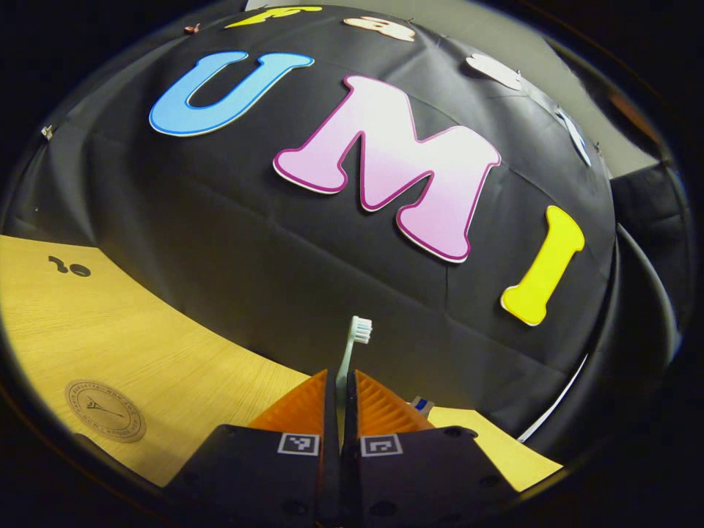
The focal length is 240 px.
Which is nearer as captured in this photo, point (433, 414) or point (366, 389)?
point (366, 389)

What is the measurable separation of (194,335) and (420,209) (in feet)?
1.529

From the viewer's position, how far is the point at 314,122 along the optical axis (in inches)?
12.75

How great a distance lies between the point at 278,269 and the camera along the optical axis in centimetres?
35.6

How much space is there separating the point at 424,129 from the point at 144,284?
2.185ft

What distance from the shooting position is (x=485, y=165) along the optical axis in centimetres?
37.6

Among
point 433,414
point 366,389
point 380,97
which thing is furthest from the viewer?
point 433,414

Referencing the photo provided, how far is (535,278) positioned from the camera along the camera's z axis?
1.348 ft

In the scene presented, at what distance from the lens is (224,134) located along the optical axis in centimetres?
30.3

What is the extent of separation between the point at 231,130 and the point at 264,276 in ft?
0.977

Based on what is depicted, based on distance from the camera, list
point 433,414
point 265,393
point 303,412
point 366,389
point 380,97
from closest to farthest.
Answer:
point 303,412 → point 366,389 → point 265,393 → point 380,97 → point 433,414

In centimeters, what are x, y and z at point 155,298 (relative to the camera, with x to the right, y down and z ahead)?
(-40.5, 7.9, 35.5)

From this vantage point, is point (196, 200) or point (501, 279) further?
point (501, 279)

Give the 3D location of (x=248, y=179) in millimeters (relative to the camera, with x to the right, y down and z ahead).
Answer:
(-163, -154, 325)

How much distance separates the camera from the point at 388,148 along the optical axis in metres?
0.345

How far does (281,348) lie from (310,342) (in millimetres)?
59

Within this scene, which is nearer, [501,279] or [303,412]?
[303,412]

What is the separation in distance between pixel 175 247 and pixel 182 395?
0.288 metres

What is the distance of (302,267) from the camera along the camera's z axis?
1.176 ft

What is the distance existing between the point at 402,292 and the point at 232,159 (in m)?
0.380

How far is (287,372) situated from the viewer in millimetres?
381

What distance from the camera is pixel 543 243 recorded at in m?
0.408

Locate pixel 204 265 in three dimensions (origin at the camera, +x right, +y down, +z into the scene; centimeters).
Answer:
(-25.4, 0.1, 34.7)
